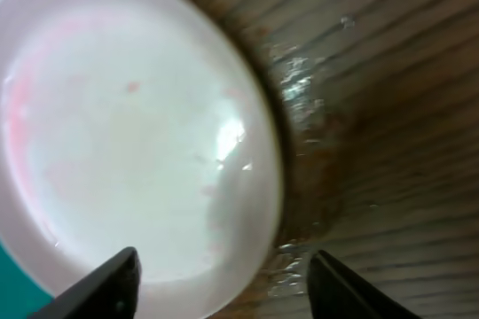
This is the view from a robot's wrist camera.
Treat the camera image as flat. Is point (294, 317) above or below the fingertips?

below

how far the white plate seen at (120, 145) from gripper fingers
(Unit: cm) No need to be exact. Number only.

10

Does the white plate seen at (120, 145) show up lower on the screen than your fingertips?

no

